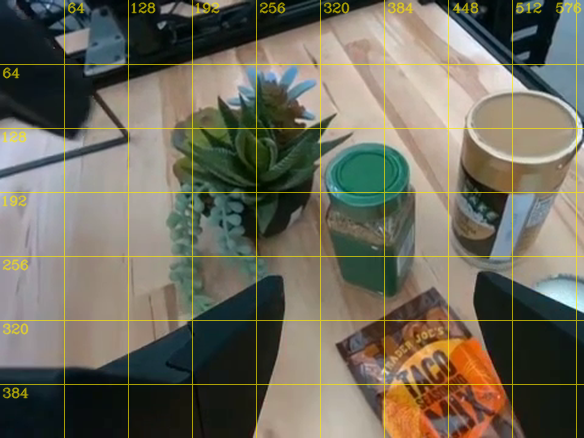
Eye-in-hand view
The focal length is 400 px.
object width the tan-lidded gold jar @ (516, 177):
57 mm
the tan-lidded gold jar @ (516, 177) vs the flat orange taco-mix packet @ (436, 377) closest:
the tan-lidded gold jar
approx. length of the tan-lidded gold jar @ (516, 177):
117 mm
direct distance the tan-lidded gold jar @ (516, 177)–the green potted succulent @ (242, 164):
162 mm
